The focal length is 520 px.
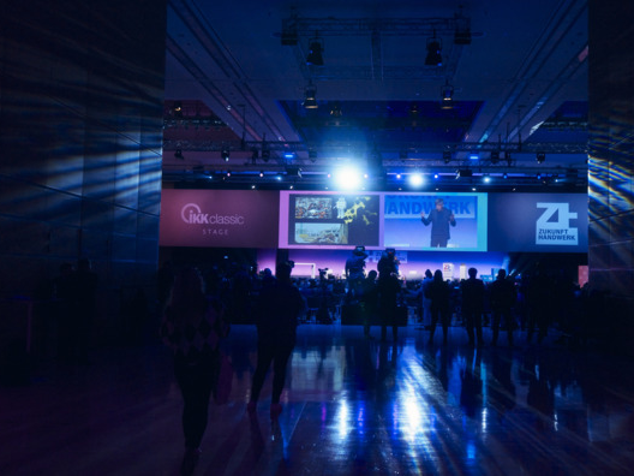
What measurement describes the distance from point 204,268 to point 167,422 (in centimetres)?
1702

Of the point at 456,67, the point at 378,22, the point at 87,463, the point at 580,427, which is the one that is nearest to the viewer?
the point at 87,463

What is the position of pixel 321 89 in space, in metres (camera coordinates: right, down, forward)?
(0.11, -3.52, 12.47)

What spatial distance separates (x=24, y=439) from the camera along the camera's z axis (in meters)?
4.36

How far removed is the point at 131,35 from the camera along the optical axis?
9511mm

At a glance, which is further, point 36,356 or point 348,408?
point 36,356

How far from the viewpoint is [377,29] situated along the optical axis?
931cm

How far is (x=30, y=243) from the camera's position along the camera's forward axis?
24.7ft

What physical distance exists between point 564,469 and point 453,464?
77 centimetres

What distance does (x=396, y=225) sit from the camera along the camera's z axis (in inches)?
778

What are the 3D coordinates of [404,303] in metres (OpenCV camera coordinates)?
(2.67, 2.00, 15.83)

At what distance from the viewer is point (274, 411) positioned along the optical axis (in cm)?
506

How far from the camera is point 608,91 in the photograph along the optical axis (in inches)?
355

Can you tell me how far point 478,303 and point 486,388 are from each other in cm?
434

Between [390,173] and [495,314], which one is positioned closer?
[495,314]

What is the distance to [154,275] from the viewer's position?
11.0 meters

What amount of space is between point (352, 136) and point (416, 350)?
9044 mm

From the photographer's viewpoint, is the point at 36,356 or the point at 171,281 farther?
the point at 171,281

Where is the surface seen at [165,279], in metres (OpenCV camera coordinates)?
(-2.97, 0.82, 10.58)

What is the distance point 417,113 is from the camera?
44.0 feet

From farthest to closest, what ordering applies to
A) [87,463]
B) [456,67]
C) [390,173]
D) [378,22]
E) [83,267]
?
[390,173] → [456,67] → [378,22] → [83,267] → [87,463]

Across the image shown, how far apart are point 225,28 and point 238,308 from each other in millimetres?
7571

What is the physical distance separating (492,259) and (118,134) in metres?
15.9
